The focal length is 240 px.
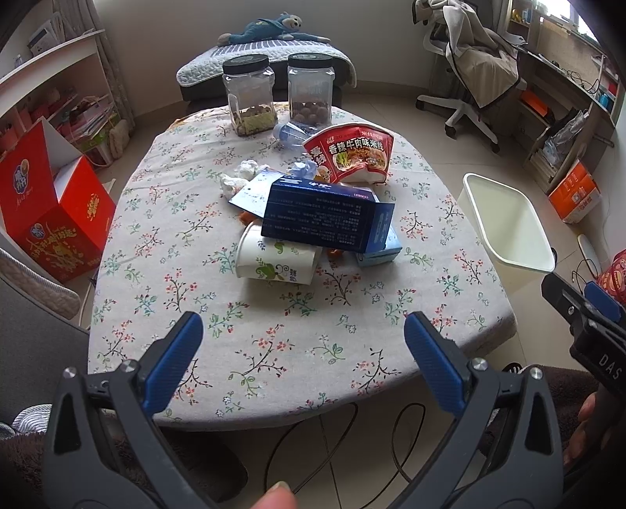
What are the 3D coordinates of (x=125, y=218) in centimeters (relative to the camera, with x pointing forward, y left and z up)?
(34.5, 31.9, 5.1)

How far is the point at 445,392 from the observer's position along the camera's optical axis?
0.065 m

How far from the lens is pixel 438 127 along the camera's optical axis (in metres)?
1.055

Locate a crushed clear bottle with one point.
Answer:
(289, 132)

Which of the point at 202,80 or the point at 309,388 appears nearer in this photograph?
the point at 309,388

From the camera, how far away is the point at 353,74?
2.125 ft

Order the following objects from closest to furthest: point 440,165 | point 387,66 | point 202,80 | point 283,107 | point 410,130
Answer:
1. point 283,107
2. point 202,80
3. point 440,165
4. point 410,130
5. point 387,66

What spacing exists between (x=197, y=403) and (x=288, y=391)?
10.1 centimetres

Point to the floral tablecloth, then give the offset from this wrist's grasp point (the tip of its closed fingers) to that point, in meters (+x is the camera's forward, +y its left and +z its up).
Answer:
(273, 352), offset (0.105, 0.030, -0.077)

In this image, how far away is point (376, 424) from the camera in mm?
386

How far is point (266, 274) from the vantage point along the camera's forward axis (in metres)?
0.250

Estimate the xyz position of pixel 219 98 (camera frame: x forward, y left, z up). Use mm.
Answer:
(673, 283, 505)

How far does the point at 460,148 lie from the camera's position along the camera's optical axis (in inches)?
37.30

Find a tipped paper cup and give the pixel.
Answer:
[276, 260]

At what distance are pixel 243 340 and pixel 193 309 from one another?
0.074 metres

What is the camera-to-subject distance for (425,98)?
113.1 centimetres

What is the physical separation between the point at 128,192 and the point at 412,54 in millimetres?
1667

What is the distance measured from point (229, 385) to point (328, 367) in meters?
0.106

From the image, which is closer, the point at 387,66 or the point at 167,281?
the point at 167,281

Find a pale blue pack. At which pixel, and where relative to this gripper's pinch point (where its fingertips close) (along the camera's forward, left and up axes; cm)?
[383,254], offset (14.1, -9.5, 2.5)

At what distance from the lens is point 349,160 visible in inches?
12.80
